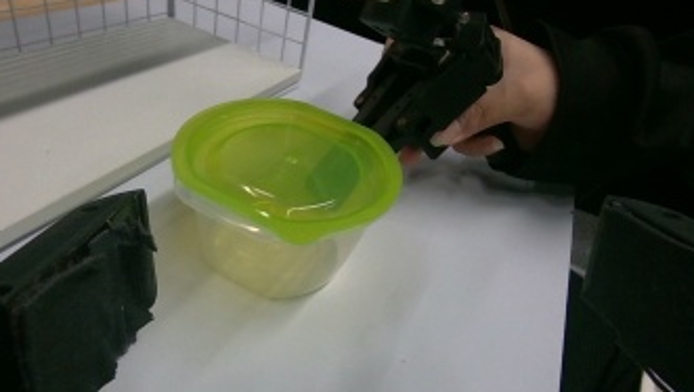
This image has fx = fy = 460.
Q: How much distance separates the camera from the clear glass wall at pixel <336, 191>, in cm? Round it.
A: not in view
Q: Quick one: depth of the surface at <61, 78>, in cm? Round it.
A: 30 centimetres
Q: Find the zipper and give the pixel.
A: not in view
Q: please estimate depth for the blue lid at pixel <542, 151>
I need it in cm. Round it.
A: not visible
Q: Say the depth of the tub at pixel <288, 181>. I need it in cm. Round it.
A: 23 centimetres
